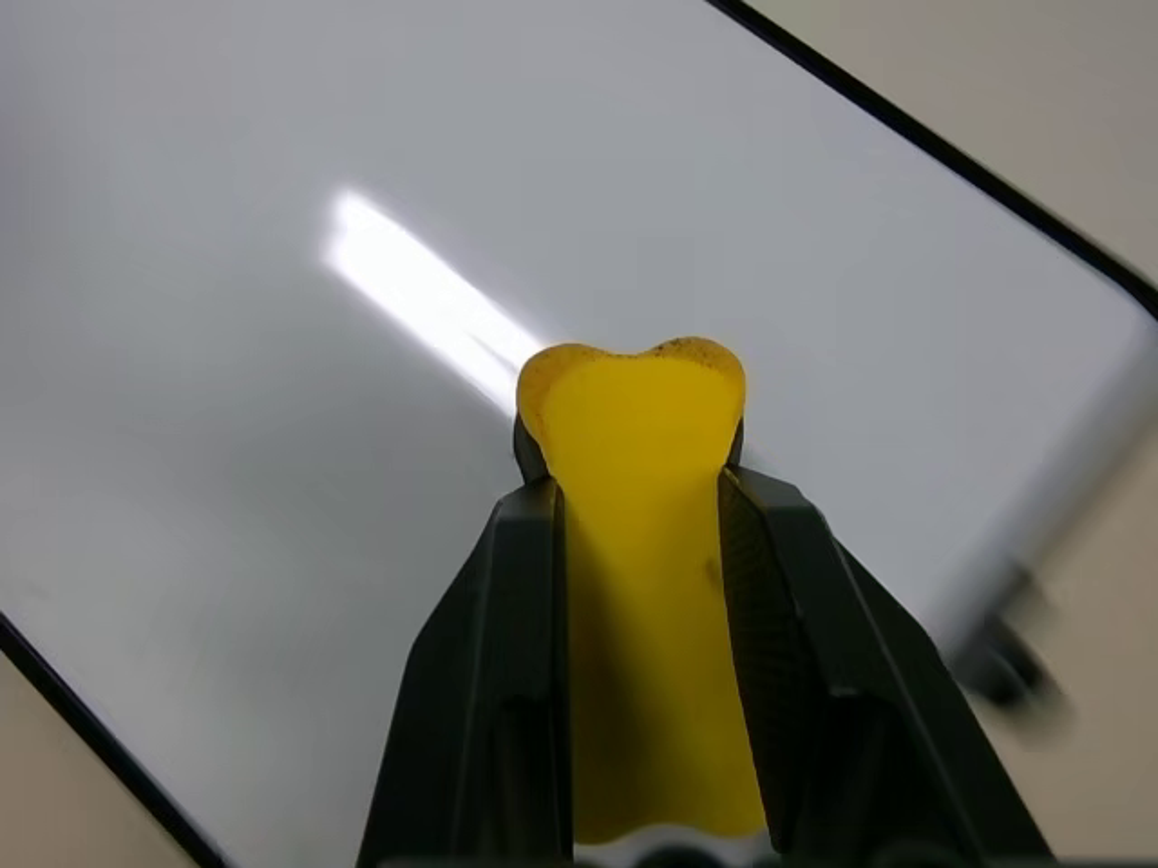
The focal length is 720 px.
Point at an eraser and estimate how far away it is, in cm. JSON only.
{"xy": [637, 545], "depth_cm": 9.6}
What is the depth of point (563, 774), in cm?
6.8
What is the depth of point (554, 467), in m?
0.098
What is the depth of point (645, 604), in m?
0.095
